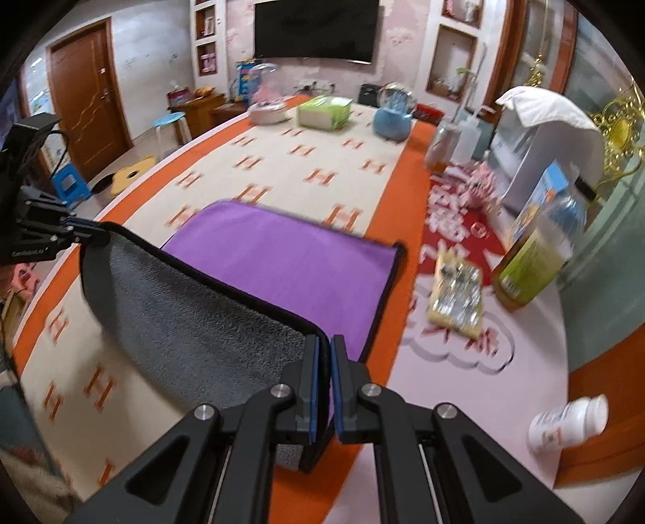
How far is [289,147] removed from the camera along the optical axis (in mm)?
464

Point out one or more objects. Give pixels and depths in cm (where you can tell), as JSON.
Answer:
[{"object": "white pill bottle", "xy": [569, 423]}, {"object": "towel", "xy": [282, 258], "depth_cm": 28.1}, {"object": "snack pack", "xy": [458, 298], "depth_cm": 26.5}]

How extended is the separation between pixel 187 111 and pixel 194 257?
239.2 centimetres

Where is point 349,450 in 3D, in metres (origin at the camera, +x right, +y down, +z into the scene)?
(0.022, 0.148, 0.173)

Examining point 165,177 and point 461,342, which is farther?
point 165,177

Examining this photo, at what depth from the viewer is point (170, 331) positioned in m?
0.174

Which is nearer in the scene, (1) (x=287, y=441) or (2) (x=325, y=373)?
(1) (x=287, y=441)

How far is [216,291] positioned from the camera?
165 mm

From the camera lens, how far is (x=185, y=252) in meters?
0.279

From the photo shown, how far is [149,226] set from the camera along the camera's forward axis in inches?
12.24

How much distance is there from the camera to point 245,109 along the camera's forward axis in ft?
5.647

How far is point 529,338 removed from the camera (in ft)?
0.799

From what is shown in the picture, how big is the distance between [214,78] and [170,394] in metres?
2.829

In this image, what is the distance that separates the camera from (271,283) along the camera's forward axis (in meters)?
0.260

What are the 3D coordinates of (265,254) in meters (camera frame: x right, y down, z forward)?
(-0.069, -0.027, 0.284)

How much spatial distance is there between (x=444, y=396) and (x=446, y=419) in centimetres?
17.9

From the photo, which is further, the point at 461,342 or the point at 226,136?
the point at 226,136

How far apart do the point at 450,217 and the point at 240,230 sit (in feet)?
1.083
